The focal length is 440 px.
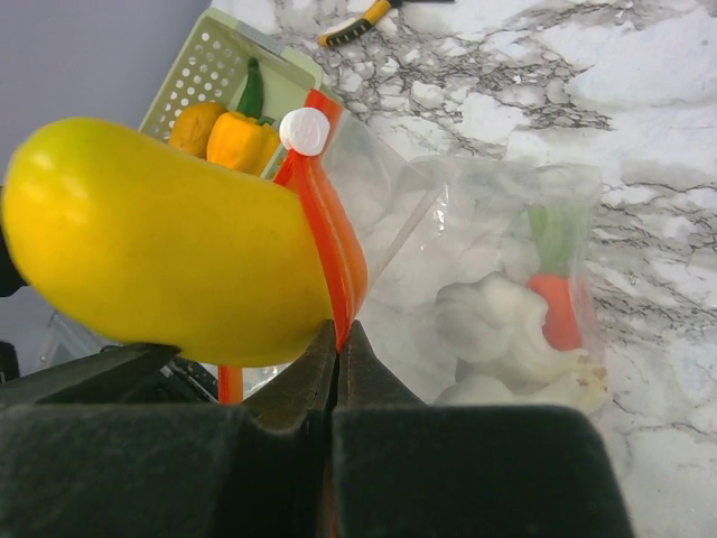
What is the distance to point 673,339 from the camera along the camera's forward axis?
0.298m

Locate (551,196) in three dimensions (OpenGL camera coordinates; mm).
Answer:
(152, 60, -349)

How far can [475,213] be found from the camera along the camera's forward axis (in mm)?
371

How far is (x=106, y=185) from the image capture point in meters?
0.095

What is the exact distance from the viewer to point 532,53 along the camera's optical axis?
0.376m

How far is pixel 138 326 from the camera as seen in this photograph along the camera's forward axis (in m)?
0.111

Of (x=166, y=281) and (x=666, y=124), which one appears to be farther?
(x=666, y=124)

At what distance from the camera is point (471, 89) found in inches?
15.69

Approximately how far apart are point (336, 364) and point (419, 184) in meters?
0.321

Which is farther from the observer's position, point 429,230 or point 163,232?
point 429,230

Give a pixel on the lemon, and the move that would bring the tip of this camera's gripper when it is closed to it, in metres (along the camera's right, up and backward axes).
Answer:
(158, 235), offset (-0.041, 0.028, 0.048)

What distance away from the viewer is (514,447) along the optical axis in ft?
0.104

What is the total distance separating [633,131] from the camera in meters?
0.329

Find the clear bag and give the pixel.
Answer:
[482,224]

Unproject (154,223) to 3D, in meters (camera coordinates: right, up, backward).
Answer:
(-0.047, 0.011, -0.100)

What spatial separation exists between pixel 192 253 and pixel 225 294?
0.014 meters

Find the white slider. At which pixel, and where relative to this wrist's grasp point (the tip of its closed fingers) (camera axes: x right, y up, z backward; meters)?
(304, 131), offset (-0.012, 0.064, 0.009)

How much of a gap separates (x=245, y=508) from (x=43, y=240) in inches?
3.31

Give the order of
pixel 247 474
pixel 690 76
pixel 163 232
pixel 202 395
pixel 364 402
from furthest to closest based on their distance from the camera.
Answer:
pixel 202 395, pixel 690 76, pixel 163 232, pixel 364 402, pixel 247 474

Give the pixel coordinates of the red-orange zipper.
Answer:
(337, 240)

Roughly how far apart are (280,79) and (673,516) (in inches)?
21.17

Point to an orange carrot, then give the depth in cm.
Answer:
(557, 308), 31.9 cm
